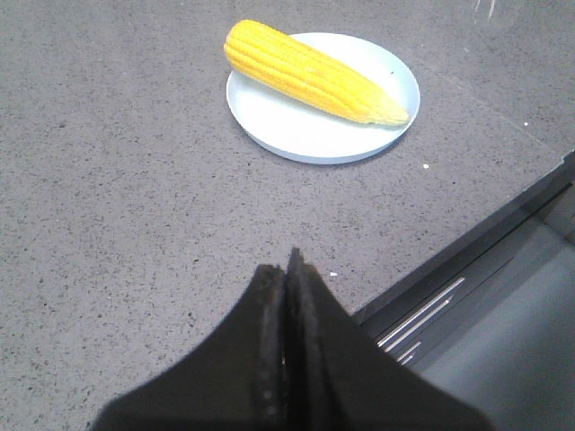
Can you estimate how wide the corn seen at (260, 51) actually is, in centimeters?
4.5 cm
What distance is the plate seen at (292, 129) from the camera at, in centimeters?
41.0 cm
What is the real-world size of the corn seen at (260, 51) at its longest, in centimeters?
18.1 cm
Find the real distance, not the image one, between the corn seen at (260, 51) and the plate seen at (292, 129). Report lengths in centimeters.
7.5 cm
